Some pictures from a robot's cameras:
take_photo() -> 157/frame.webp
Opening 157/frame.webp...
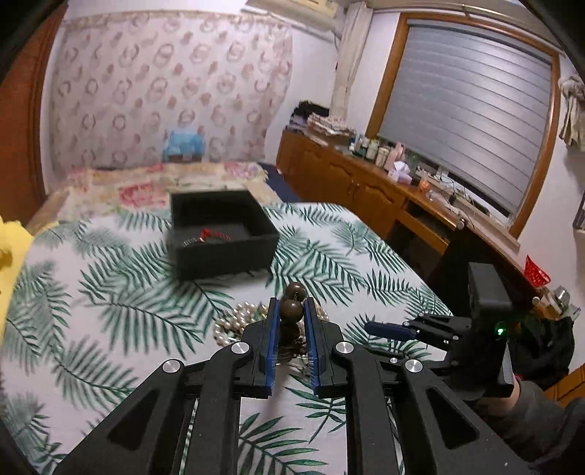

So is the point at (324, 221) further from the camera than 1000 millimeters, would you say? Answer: no
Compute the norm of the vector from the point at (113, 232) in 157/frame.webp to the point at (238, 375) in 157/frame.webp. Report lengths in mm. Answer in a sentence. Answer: A straight line from the point at (113, 232) in 157/frame.webp to the point at (238, 375) in 157/frame.webp would be 337 millimeters long.
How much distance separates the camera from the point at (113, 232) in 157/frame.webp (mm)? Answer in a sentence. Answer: Along the camera's viewing axis, the point at (113, 232) in 157/frame.webp is 271 millimeters out.
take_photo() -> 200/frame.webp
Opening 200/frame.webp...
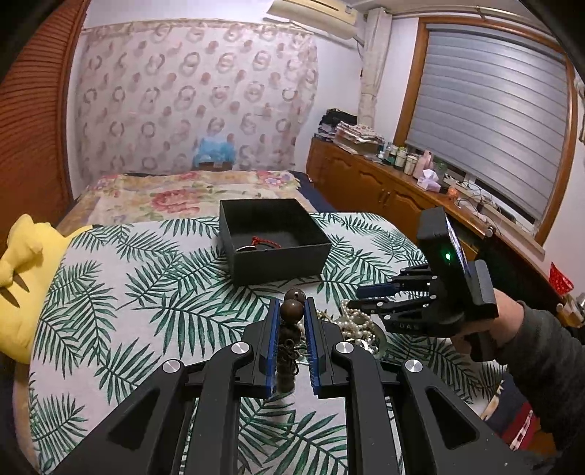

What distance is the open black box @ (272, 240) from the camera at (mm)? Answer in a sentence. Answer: The scene depth at the open black box @ (272, 240) is 368 millimeters.
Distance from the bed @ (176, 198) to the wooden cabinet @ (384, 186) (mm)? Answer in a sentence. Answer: In the real scene, the wooden cabinet @ (384, 186) and the bed @ (176, 198) are separated by 1338 millimeters, point to point.
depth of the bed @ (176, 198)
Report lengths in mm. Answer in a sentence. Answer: The depth of the bed @ (176, 198) is 1026 millimeters.
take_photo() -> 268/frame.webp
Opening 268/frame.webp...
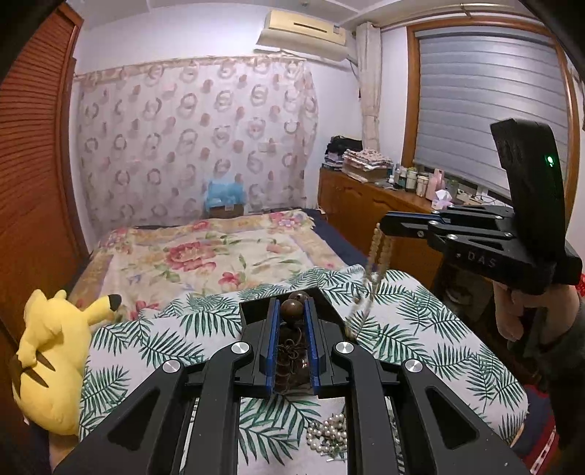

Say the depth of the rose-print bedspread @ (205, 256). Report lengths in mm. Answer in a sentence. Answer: The rose-print bedspread @ (205, 256) has a depth from the camera of 1047 millimeters.
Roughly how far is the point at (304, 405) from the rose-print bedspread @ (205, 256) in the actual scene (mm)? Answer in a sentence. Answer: The distance of the point at (304, 405) from the rose-print bedspread @ (205, 256) is about 939 millimeters.
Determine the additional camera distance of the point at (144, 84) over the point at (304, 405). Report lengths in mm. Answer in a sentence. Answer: The front-to-back separation from the point at (304, 405) back to the point at (144, 84) is 958 millimeters.
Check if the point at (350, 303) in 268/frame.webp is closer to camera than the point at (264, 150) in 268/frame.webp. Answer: yes
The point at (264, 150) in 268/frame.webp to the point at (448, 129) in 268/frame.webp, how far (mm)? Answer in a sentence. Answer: Between the point at (264, 150) in 268/frame.webp and the point at (448, 129) in 268/frame.webp, the distance is 1642 millimeters.
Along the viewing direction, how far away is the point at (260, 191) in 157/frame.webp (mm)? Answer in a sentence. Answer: The image puts the point at (260, 191) in 157/frame.webp at a depth of 1233 millimeters.
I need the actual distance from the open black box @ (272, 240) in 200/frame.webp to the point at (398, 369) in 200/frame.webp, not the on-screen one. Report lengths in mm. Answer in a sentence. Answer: A string stretched from the open black box @ (272, 240) in 200/frame.webp to the point at (398, 369) in 200/frame.webp would measure 312 millimeters.
